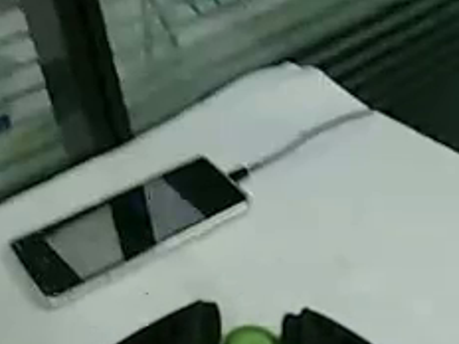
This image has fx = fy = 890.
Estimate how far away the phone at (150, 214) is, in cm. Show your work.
Real span ≈ 16.7 cm
Edge pixels: (28, 273), (231, 176)
Span in the image = √((231 − 28)² + (273 − 176)²) = 225 px
Distance from the camera = focal length × real span / span in the image = 890 × 16.7 / 225 = 66.1 cm
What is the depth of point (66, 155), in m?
0.803
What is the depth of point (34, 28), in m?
0.730
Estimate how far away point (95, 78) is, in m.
0.756
